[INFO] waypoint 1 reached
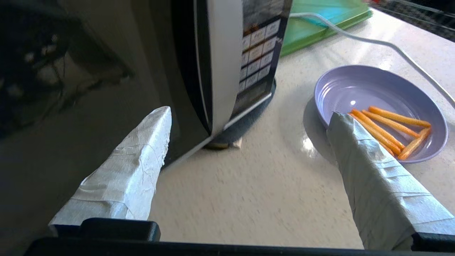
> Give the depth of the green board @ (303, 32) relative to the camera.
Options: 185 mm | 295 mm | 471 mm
471 mm
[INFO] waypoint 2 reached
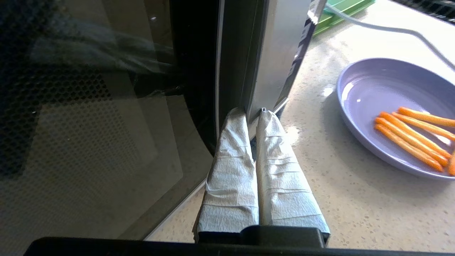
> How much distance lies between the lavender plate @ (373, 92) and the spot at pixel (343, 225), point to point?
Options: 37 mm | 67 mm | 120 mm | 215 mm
215 mm
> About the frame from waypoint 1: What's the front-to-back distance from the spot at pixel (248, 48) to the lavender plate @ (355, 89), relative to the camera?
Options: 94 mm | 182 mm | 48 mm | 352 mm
182 mm
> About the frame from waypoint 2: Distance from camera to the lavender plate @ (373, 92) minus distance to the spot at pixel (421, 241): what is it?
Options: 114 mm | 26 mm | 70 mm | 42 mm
114 mm
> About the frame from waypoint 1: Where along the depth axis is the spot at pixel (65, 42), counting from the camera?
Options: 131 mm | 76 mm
131 mm
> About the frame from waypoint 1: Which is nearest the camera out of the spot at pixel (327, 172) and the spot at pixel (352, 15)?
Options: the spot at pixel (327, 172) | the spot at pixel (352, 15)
the spot at pixel (327, 172)
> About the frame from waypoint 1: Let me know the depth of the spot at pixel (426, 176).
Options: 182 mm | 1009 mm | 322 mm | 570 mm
322 mm
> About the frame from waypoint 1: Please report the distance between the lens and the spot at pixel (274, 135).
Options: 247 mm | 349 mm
349 mm
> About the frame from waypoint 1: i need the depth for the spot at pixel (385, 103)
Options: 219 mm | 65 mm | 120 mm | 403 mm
403 mm
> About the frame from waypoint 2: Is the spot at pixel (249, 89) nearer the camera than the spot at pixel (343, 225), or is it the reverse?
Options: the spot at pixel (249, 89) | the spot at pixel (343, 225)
the spot at pixel (249, 89)
